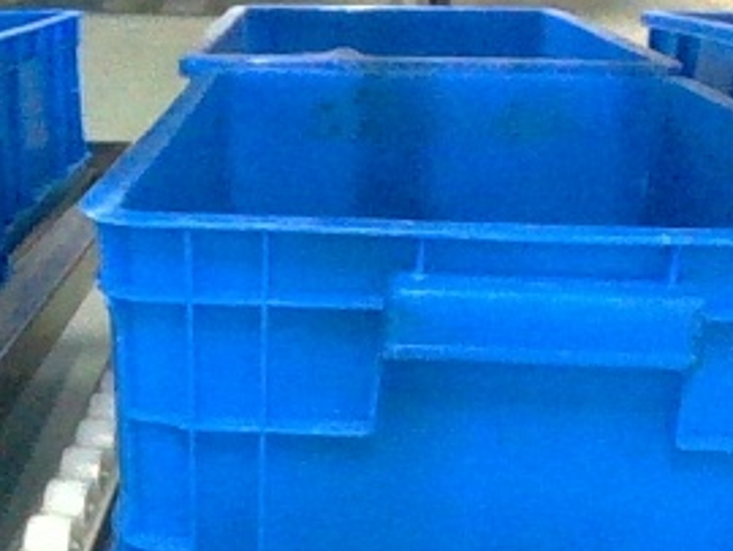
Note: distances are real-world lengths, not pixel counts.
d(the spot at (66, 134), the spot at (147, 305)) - 744 mm.
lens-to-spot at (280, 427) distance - 390 mm.
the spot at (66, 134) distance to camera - 1073 mm.
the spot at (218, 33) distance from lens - 950 mm.
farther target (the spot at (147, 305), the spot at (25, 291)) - The spot at (25, 291).
